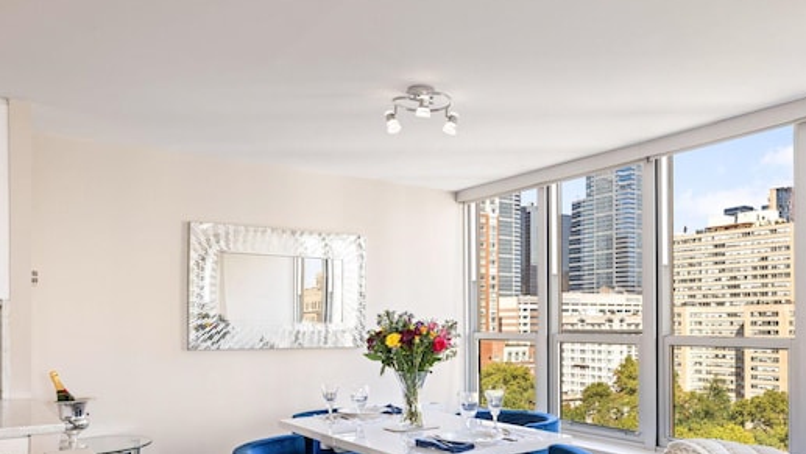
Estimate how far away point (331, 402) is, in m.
3.381
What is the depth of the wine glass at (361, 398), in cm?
347.1
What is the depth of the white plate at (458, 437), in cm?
305.9
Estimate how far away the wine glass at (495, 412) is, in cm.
325.7
